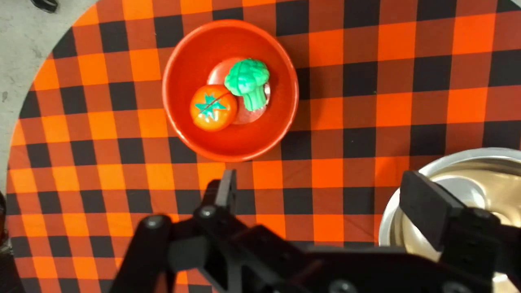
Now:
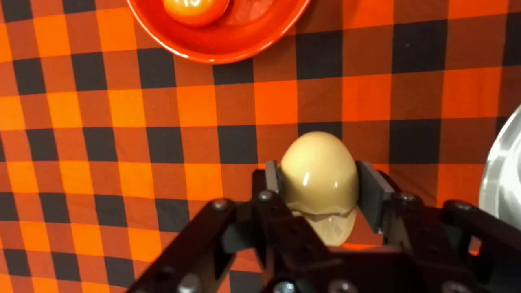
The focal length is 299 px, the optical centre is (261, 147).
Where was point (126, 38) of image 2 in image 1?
[161, 130]
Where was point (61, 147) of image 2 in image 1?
[108, 202]
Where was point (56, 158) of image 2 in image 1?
[104, 211]
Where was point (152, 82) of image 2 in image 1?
[179, 159]
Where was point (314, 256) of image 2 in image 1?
on the gripper
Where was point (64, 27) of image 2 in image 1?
[112, 119]
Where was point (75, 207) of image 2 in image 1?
[119, 246]
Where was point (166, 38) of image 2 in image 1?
[194, 141]
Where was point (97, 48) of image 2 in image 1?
[137, 135]
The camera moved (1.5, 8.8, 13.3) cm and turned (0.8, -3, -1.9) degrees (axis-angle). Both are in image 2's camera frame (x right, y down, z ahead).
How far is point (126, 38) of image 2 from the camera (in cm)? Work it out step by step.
Same point in image 1: (161, 130)
Lens distortion: small
Without the rotation = (161, 130) rotated by (-0.8, 3, 1.9) degrees = (179, 131)
Disparity in y = 131 - 38 = 93 px
Pixels from centre = 131 - 147 = -16 px
Depth = (focal length * move down - pixels from centre * move ahead) / disparity = (299 * 8.8 - (-16) * 13.3) / 93 = (2631.2 - (-212.8)) / 93 = 2844 / 93 = 30.6 cm
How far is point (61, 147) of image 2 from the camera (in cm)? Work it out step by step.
Same point in image 1: (108, 202)
Lens distortion: small
Without the rotation = (108, 202) rotated by (-0.8, 3, 1.9) degrees = (125, 200)
Disparity in x = 125 - 61 = 64 px
Pixels from centre = 125 - 261 = -136 px
Depth = (focal length * move right - pixels from centre * move ahead) / disparity = (299 * 1.5 - (-136) * 13.3) / 64 = (448.5 - (-1808.8)) / 64 = 2257.3 / 64 = 35.3 cm
